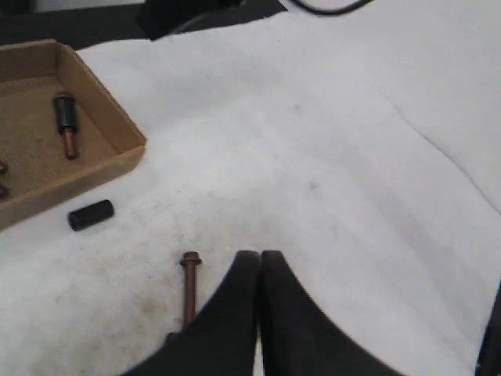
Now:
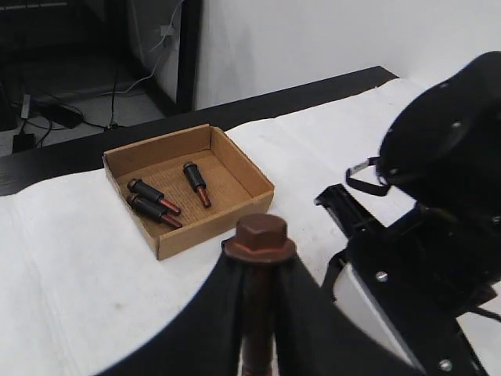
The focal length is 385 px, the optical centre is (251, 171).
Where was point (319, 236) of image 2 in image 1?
[197, 201]
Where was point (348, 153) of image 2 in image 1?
[233, 97]
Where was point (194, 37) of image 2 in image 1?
out of view
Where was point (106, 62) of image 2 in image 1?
out of view
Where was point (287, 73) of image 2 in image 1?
out of view
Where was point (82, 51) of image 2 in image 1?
out of view
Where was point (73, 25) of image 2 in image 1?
out of view
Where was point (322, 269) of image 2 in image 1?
[199, 242]
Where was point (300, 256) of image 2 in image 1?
[174, 228]
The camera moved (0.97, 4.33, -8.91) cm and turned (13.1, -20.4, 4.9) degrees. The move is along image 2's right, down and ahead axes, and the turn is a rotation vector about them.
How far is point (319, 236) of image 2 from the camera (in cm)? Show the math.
Match in image 1: (197, 201)
Lens distortion: small
Without the rotation = (197, 201) rotated by (-13.1, 20.4, -4.9) degrees = (344, 294)
Parallax in y = 294 - 236 = 58 px
Pixels from centre = 294 - 171 = 123 px
Depth = (focal length · move down - pixels from centre · move ahead) / parallax = (385 · 4.33 - 123 · (-8.91)) / 58 = (1667.05 - (-1095.93)) / 58 = 2762.98 / 58 = 47.6 cm
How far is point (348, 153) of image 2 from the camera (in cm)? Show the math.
Match in image 1: (233, 97)
Lens distortion: small
Without the rotation = (233, 97) rotated by (-13.1, 20.4, -4.9) degrees = (371, 181)
Parallax in y = 181 - 153 = 28 px
Pixels from centre = 181 - 171 = 10 px
Depth = (focal length · move down - pixels from centre · move ahead) / parallax = (385 · 4.33 - 10 · (-8.91)) / 28 = (1667.05 - (-89.1)) / 28 = 1756.15 / 28 = 62.7 cm
